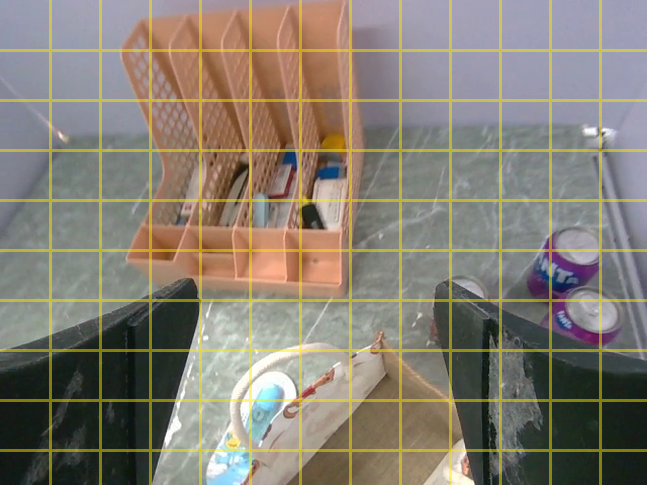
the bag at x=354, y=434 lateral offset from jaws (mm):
right by 32
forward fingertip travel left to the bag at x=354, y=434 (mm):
44
